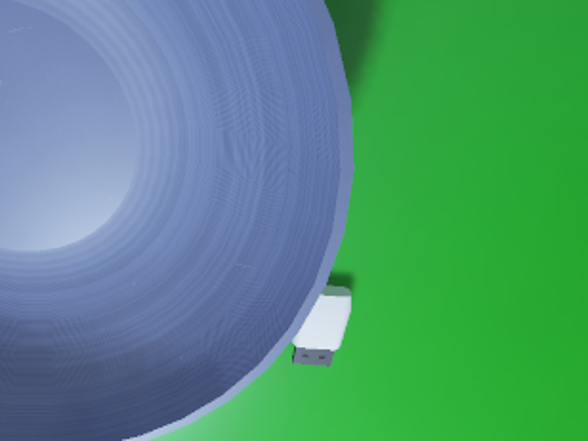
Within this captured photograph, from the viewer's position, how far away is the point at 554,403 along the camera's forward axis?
0.828 feet

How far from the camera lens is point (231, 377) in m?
0.171

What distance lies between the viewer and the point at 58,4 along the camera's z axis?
15.4cm

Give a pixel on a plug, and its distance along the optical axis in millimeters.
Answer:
[323,327], 211 millimeters

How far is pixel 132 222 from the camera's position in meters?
0.185

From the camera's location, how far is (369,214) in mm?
200

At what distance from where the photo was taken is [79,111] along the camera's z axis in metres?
0.167

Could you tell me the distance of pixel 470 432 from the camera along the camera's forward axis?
25.6 centimetres

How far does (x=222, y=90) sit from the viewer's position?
16.1cm
